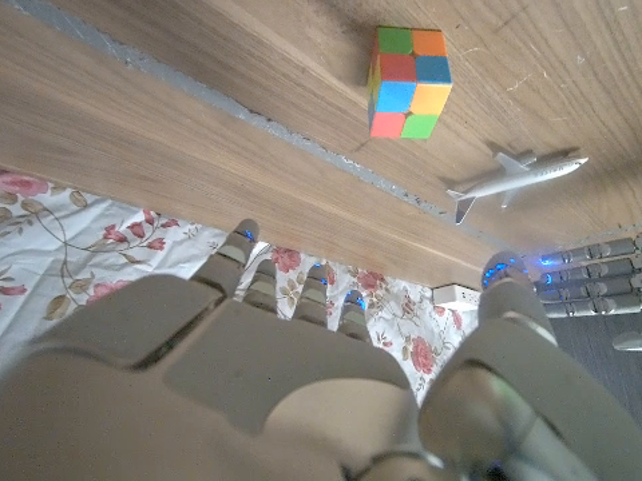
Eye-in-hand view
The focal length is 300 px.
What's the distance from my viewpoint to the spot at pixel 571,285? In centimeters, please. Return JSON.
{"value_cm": 36.4}

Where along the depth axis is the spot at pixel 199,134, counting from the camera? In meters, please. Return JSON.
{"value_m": 0.321}

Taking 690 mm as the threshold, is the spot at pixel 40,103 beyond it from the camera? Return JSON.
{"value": false}

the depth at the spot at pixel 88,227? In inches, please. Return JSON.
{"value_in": 16.9}

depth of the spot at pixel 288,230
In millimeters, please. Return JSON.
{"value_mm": 518}

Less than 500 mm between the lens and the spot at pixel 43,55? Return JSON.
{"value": true}

